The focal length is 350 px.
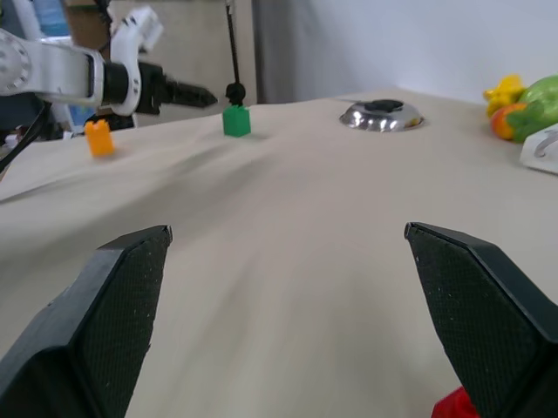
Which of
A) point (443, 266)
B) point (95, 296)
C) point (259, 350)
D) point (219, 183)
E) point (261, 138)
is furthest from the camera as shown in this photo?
point (261, 138)

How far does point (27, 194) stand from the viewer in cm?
40.1

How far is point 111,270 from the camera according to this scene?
69mm

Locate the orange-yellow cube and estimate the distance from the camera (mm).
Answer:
[99, 138], 486 mm

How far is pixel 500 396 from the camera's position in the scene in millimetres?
64

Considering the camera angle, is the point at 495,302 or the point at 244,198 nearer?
the point at 495,302

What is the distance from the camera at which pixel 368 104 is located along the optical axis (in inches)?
23.16

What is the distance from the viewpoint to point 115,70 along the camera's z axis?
35.6 cm

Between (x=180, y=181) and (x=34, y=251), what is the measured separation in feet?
0.539

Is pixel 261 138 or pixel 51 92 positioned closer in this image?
pixel 51 92

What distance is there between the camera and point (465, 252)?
75 millimetres

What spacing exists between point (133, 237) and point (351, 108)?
0.583 m

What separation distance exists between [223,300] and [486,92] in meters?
0.559

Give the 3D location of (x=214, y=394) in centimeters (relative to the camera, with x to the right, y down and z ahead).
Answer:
(-3.0, 9.5, 17.2)

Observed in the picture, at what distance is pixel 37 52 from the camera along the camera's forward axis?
0.996 ft

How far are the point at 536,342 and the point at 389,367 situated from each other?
138 millimetres

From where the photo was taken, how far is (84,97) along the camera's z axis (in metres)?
0.341

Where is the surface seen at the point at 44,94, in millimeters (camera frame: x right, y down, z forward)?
(-216, -107, 322)
